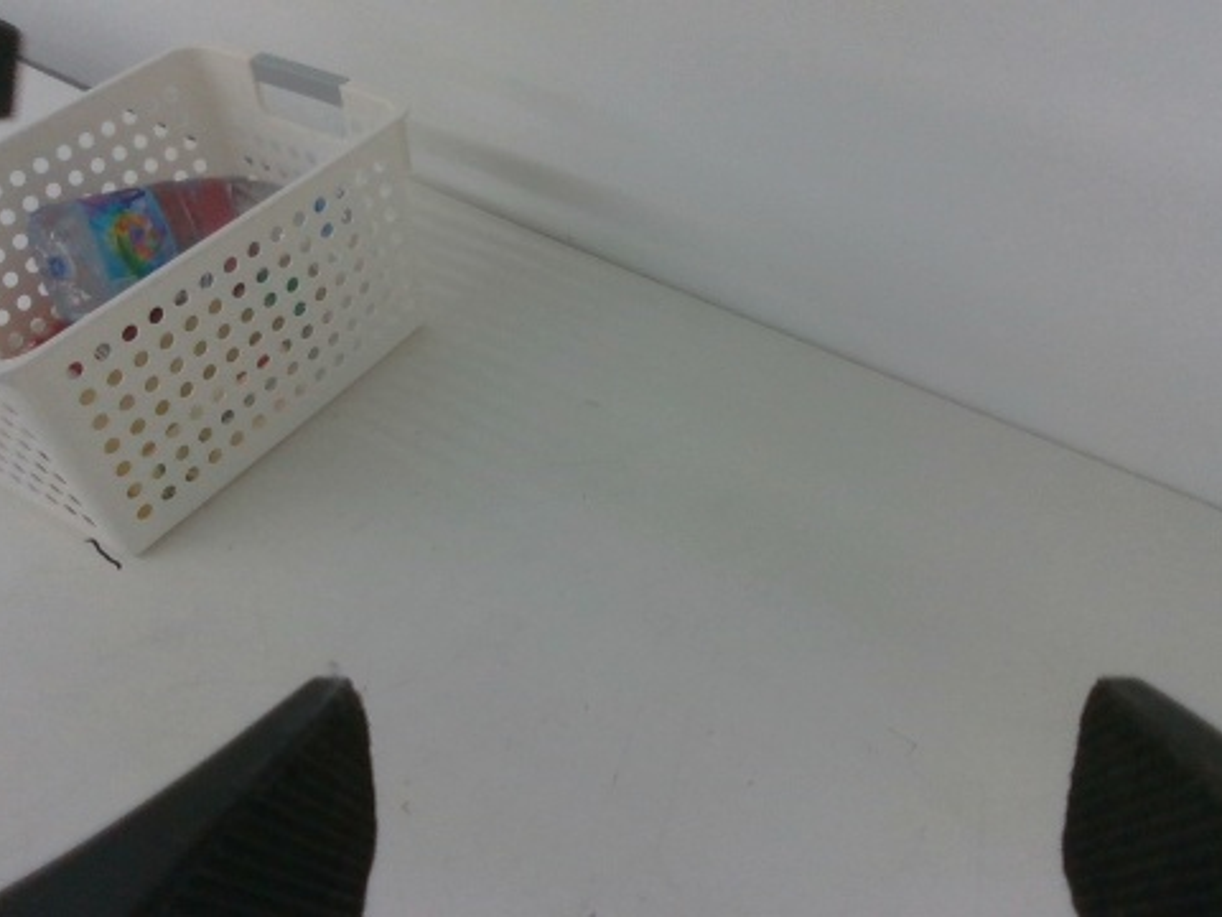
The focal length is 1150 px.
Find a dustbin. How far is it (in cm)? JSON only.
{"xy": [179, 345], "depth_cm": 55.4}
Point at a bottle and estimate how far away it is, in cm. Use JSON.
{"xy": [113, 233], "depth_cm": 63.4}
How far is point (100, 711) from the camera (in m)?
0.52
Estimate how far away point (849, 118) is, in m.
0.58
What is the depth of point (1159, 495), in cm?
59.8
